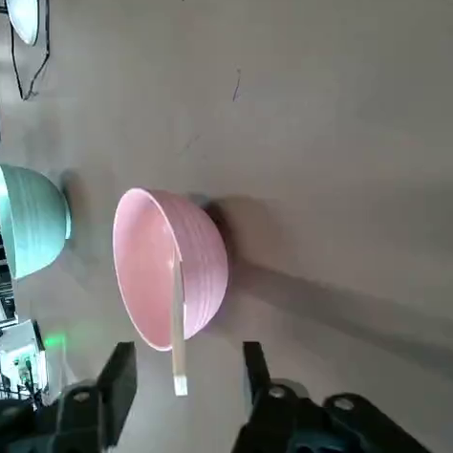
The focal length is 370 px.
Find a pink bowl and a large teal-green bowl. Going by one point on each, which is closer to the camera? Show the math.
Pink bowl: pixel (157, 223), depth ~ 31.4 cm
Large teal-green bowl: pixel (33, 208), depth ~ 57.1 cm
Comparison: 31.4 < 57.1
Closer: pink bowl
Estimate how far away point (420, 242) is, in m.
0.162
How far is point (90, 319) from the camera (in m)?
0.635
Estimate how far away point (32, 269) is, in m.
0.609
